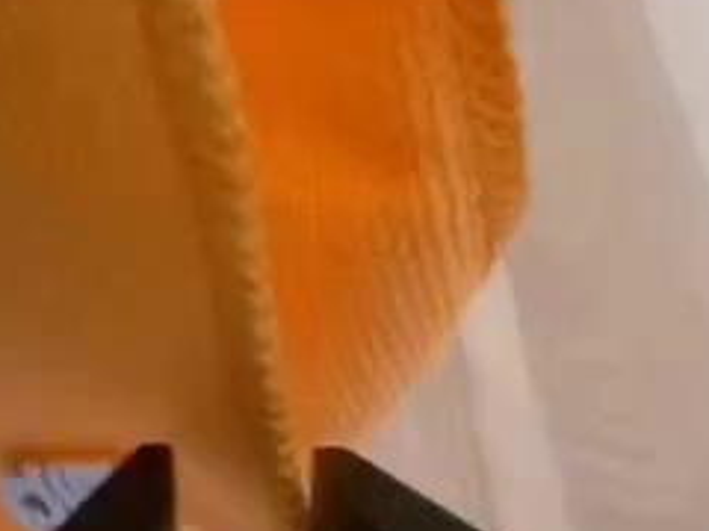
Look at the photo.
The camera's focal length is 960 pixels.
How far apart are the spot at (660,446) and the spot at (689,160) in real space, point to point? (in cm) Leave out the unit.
6.6
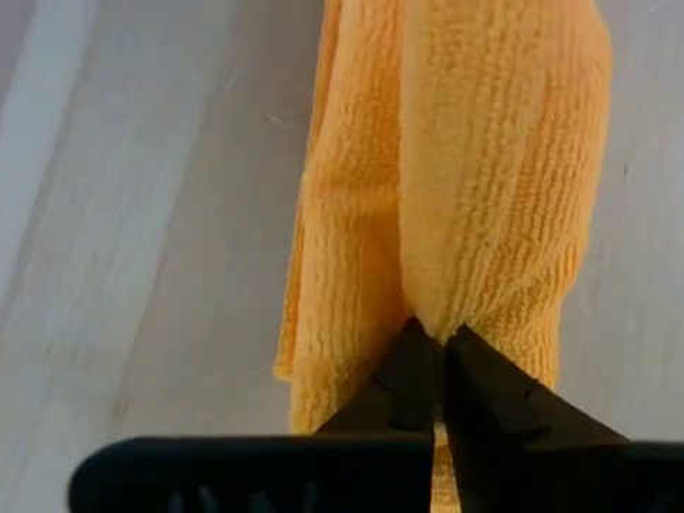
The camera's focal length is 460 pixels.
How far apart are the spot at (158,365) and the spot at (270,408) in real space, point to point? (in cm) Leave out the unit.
2.7
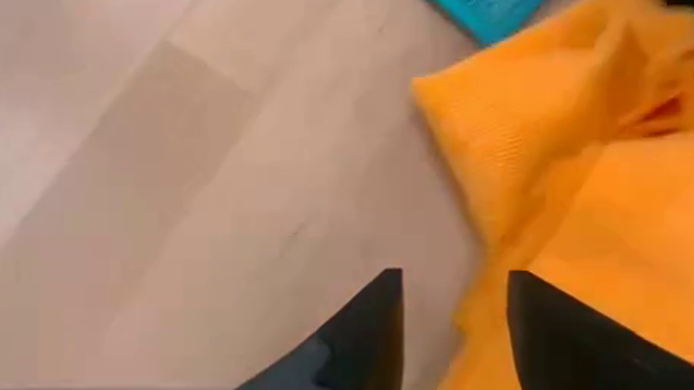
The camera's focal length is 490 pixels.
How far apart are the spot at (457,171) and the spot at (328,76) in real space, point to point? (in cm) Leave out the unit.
5.9
